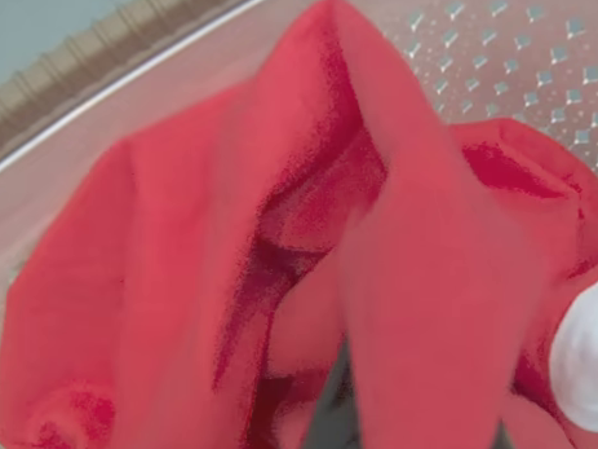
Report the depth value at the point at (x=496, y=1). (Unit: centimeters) 18.7 cm
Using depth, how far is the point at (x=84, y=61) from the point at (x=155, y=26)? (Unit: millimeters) 18 mm
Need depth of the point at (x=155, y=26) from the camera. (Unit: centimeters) 15.9 cm
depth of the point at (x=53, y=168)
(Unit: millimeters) 177 mm
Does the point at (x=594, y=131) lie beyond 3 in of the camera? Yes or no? yes
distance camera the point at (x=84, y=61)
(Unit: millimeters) 156 mm
